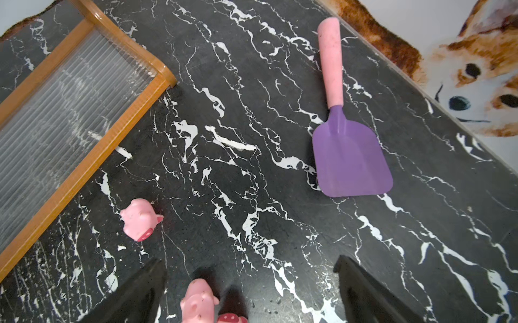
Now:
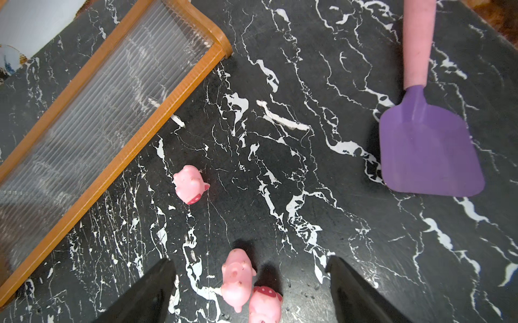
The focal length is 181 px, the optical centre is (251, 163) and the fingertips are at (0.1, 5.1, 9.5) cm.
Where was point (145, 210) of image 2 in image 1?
[89, 256]
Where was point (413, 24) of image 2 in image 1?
[326, 57]
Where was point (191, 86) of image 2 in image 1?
[135, 116]
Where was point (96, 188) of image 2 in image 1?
[22, 241]
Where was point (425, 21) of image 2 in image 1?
[334, 54]
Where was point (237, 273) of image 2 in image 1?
[197, 306]
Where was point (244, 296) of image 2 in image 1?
out of view
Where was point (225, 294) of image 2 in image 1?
out of view
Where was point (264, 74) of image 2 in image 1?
[210, 100]
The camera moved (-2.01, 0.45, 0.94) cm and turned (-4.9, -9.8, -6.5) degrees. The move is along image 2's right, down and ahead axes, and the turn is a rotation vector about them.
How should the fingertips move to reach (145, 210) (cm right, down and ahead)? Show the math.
Match in image 1: (89, 256)
Lens distortion: small
With the camera's turn undone = (89, 256) rotated by (4.9, 9.8, 6.5) degrees = (135, 213)
Disparity in x = 135 − 145 = -10 px
Pixels from centre = 135 − 251 = -116 px
Depth = (focal length × move right − pixels from centre × move ahead) ÷ disparity = (181 × (-2.01) − (-116) × 0.94) ÷ (-10) = (-363.81 − (-109.04)) ÷ (-10) = -254.77 ÷ (-10) = 25.5 cm
Right of the camera ≈ -14.9 cm
Down from the camera ≈ 6.1 cm
Offset = (right, down, depth) − fingertips = (-14.9, 6.1, 25.5) − (0.1, 5.1, 9.5) = (-15.0, 1.0, 16.0) cm
If I closed now, would that point be between the fingertips? no
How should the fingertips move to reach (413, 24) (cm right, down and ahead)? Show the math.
Match in image 1: (326, 57)
Lens distortion: small
With the camera's turn undone = (326, 57) rotated by (4.9, 9.8, 6.5) degrees = (386, 35)
Disparity in x = 386 − 413 = -27 px
Pixels from centre = 386 − 251 = 135 px
Depth = (focal length × move right − pixels from centre × move ahead) ÷ disparity = (181 × (-2.01) − 135 × 0.94) ÷ (-27) = (-363.81 − 126.9) ÷ (-27) = -490.71 ÷ (-27) = 18.2 cm
Right of the camera ≈ 16.3 cm
Down from the camera ≈ -13.1 cm
Offset = (right, down, depth) − fingertips = (16.3, -13.1, 18.2) − (0.1, 5.1, 9.5) = (16.2, -18.2, 8.7) cm
If I closed now, would that point be between the fingertips? no
